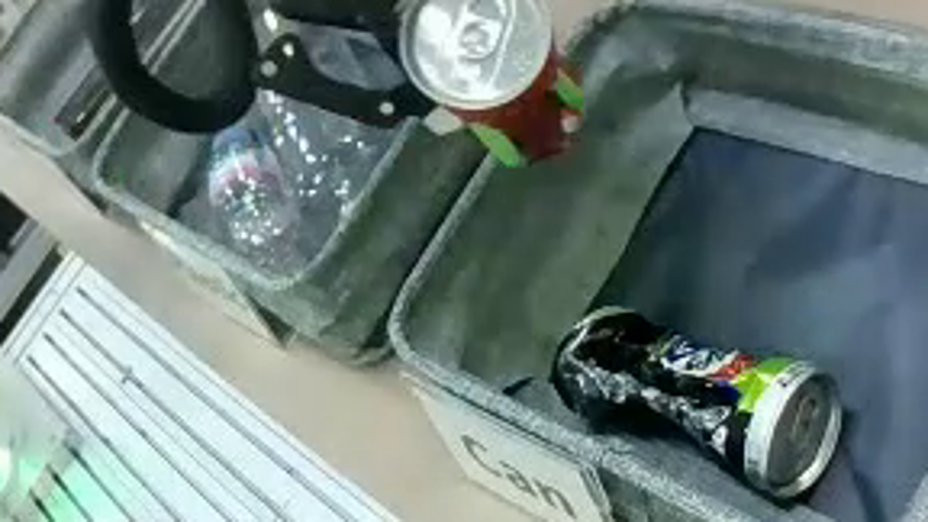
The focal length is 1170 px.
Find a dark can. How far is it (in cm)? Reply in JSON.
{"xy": [762, 414], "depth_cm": 45.1}
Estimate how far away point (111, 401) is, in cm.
106.1
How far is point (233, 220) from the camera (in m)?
0.81
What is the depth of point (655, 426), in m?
0.51
